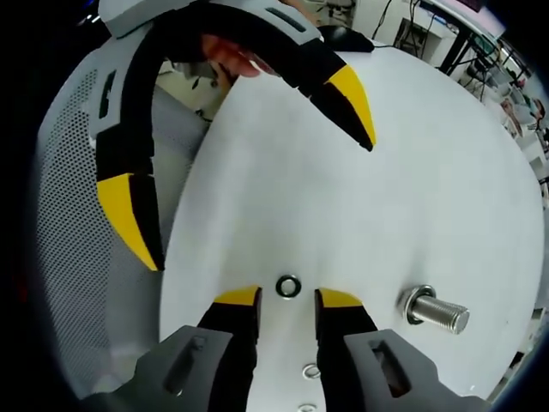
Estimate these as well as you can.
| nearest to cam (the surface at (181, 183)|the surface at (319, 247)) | the surface at (319, 247) |
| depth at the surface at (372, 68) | 17.4 cm |
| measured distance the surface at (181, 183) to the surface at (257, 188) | 8.0 cm |
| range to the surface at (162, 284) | 13.7 cm |
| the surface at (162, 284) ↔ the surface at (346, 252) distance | 16.9 cm |
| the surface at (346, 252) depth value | 13.2 cm |
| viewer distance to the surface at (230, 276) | 13.5 cm |
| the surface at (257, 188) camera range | 14.8 cm |
